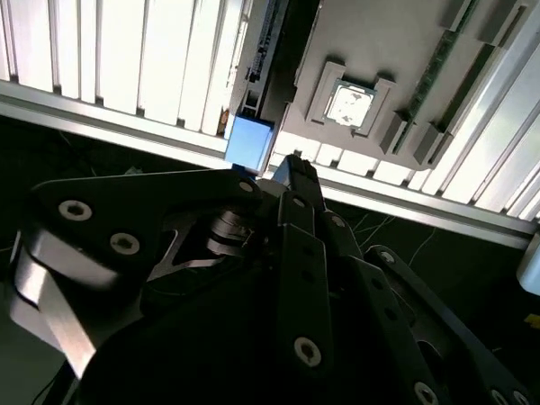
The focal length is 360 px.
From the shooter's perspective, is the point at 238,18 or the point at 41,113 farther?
the point at 41,113

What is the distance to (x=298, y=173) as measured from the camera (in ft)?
0.511

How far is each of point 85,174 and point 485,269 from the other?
1705mm

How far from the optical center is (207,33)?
305 millimetres

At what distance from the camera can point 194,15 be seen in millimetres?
298

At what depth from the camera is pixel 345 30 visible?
0.290 metres

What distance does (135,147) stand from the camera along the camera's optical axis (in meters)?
0.362

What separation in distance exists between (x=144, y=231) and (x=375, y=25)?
28.2cm

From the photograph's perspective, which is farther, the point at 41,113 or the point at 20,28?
the point at 41,113

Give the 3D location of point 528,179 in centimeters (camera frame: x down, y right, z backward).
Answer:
(-2.4, 26.8, -36.6)

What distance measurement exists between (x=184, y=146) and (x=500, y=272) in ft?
5.472

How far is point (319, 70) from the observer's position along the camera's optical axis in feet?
1.008

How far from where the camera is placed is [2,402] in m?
1.243

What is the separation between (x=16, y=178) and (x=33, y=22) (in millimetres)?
1298

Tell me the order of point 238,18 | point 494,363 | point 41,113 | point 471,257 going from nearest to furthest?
1. point 494,363
2. point 238,18
3. point 41,113
4. point 471,257

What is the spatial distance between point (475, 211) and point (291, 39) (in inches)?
12.93

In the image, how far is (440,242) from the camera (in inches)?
58.12

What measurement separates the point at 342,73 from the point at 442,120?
105mm

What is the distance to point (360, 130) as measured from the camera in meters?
0.328

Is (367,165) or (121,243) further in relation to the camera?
(367,165)

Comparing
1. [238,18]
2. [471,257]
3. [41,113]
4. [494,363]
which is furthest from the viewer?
[471,257]

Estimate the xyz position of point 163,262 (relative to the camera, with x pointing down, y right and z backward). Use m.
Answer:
(0.016, -0.029, -0.098)

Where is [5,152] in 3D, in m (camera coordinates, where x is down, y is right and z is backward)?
(-0.185, -0.977, -1.297)
